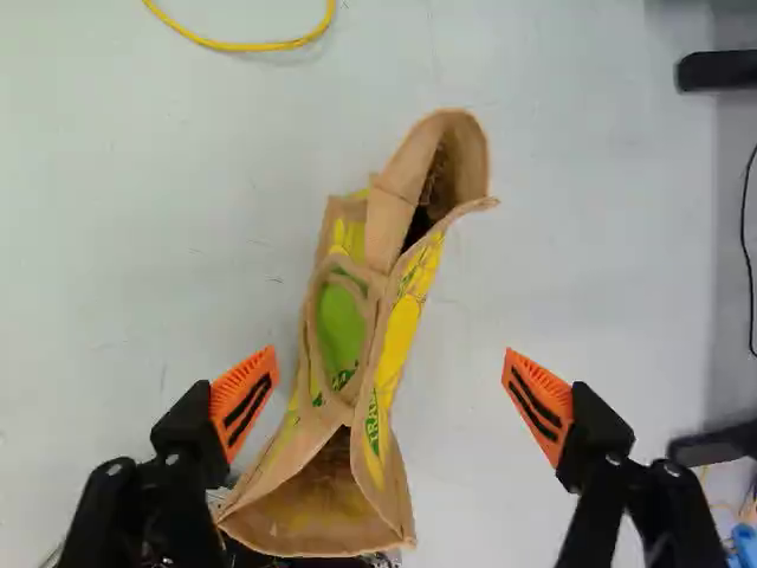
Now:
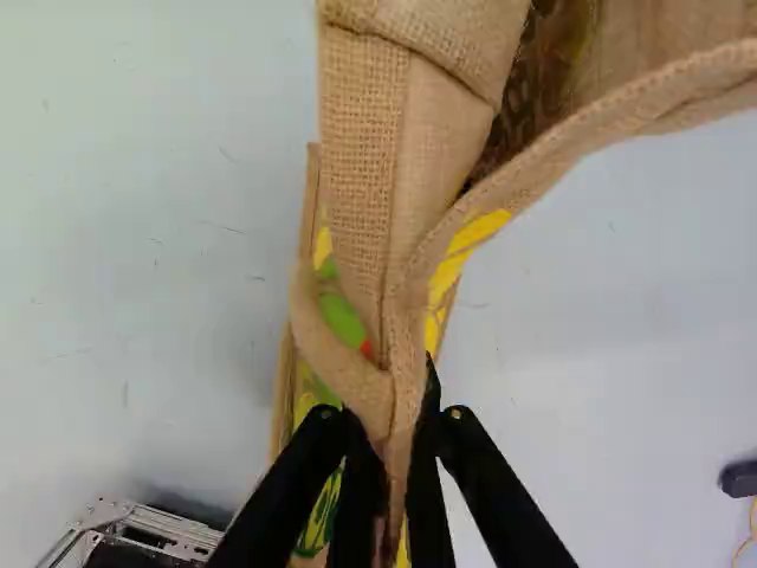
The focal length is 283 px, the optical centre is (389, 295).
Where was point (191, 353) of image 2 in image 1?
[220, 340]
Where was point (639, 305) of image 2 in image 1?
[577, 301]
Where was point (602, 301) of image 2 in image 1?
[547, 297]
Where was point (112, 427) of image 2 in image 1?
[149, 405]
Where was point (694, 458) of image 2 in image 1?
[640, 432]
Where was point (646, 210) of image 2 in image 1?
[577, 226]
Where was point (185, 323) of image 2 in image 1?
[216, 316]
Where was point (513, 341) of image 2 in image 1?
[479, 330]
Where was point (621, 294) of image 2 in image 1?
[562, 291]
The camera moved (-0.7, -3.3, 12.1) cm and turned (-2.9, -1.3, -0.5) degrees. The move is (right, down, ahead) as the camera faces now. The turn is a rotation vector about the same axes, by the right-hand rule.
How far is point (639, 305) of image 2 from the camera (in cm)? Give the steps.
In image 1: (577, 301)
Lens distortion: small
Without the rotation = (577, 301) rotated by (2.9, 1.3, 0.5) degrees = (586, 288)
Disparity in x = 586 − 639 = -53 px
Pixels from centre = 586 − 389 = 197 px
Depth = (focal length × move right − pixels from centre × move ahead) ÷ disparity = (283 × (-0.7) − 197 × 12.1) ÷ (-53) = (-198.1 − 2383.7) ÷ (-53) = -2581.8 ÷ (-53) = 48.7 cm
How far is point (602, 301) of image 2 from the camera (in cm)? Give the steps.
In image 1: (547, 297)
Lens distortion: small
Without the rotation = (547, 297) rotated by (2.9, 1.3, 0.5) degrees = (556, 284)
Disparity in x = 556 − 602 = -46 px
Pixels from centre = 556 − 389 = 167 px
Depth = (focal length × move right − pixels from centre × move ahead) ÷ disparity = (283 × (-0.7) − 167 × 12.1) ÷ (-46) = (-198.1 − 2020.7) ÷ (-46) = -2218.8 ÷ (-46) = 48.2 cm
